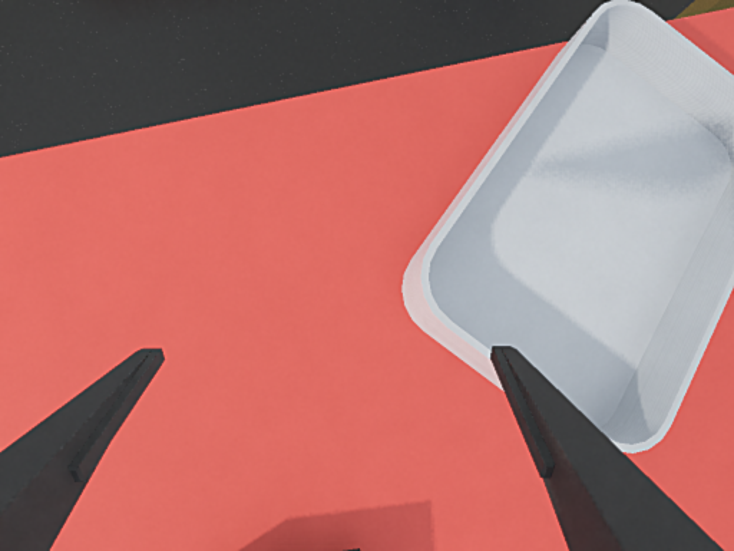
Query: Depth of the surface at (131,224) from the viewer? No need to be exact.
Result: 24 centimetres.
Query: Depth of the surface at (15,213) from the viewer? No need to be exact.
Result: 23 centimetres.
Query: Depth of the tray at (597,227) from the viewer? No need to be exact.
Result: 29 centimetres.
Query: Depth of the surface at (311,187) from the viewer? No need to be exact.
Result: 26 centimetres.
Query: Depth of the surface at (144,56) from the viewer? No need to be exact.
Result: 120 centimetres.
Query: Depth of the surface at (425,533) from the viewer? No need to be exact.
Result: 23 centimetres.
